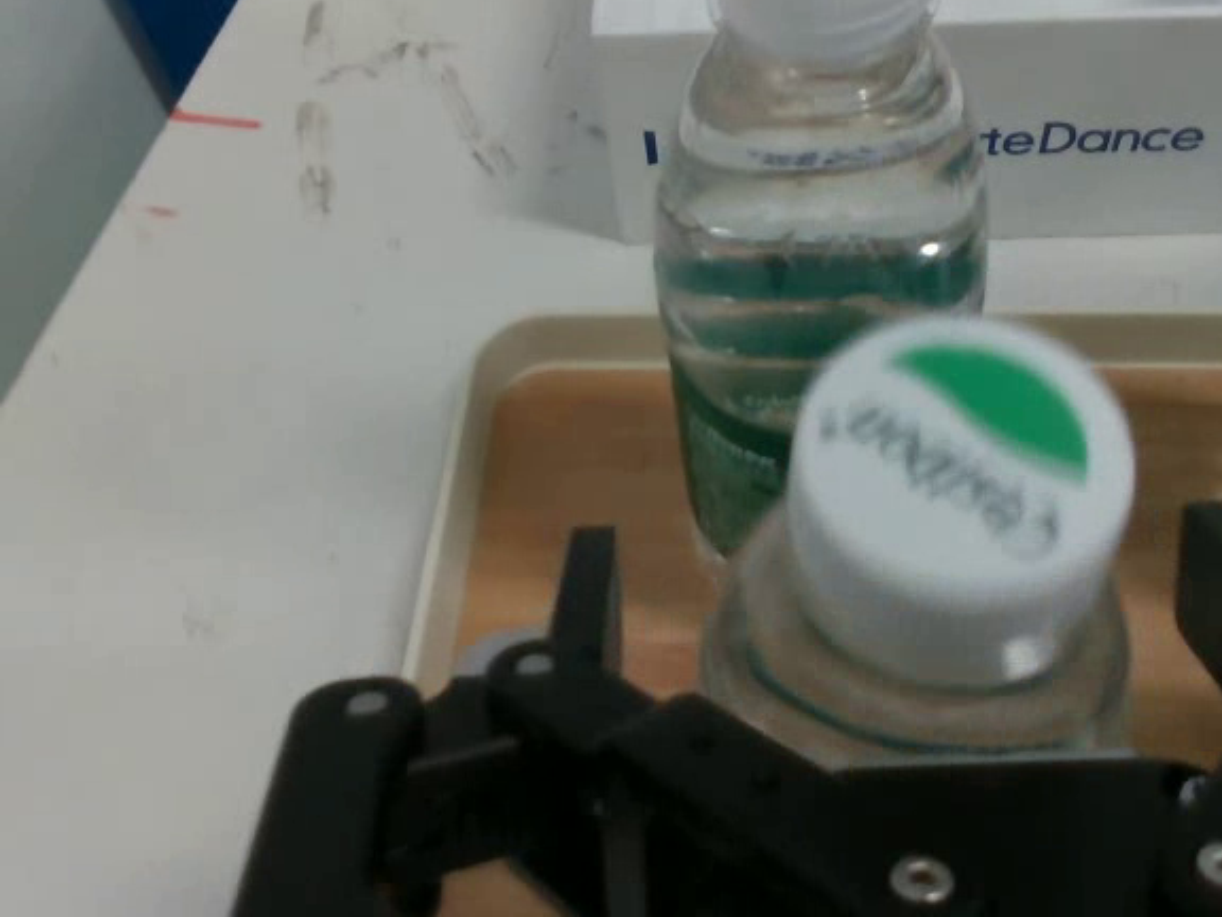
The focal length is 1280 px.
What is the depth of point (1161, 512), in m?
0.325
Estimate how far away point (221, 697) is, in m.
0.316
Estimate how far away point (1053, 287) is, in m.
0.374
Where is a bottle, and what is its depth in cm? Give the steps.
Location: (822, 204)
Edges: (658, 229), (985, 229)
Size in the image = 985 - 658 = 327 px
Physical size ≈ 5.4 cm
Depth = focal length · physical size / size in the image = 1280 · 5.4 / 327 = 21.1 cm
